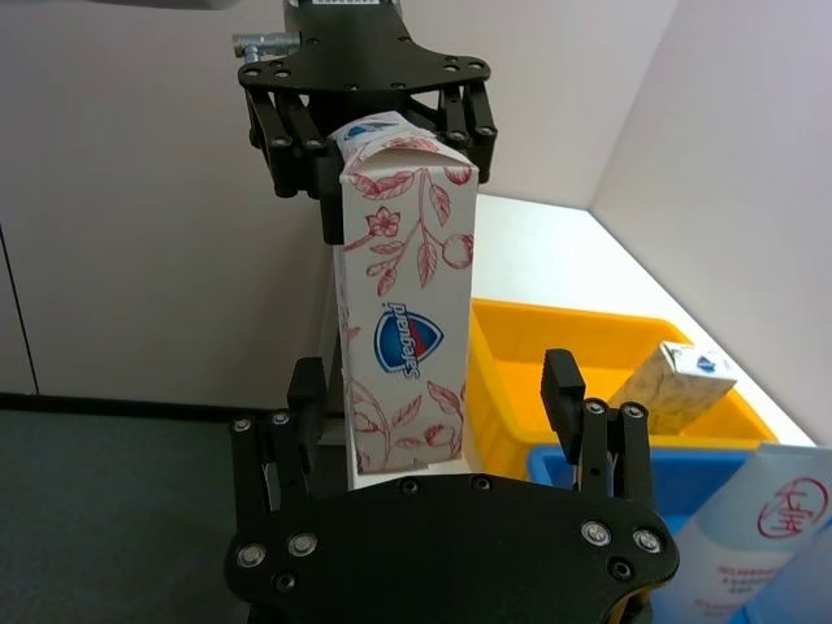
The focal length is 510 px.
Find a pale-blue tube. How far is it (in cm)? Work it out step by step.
Pixel: (780, 520)
Opposite edges: (706, 501), (777, 570)
Apparent span = √((777 - 706)² + (570 - 501)²) = 99 px
Real span ≈ 4.9 cm
Depth = focal length · real span / apparent span = 510 · 4.9 / 99 = 25.2 cm
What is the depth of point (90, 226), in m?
0.912
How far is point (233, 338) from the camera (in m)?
1.097
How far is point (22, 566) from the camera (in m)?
0.901
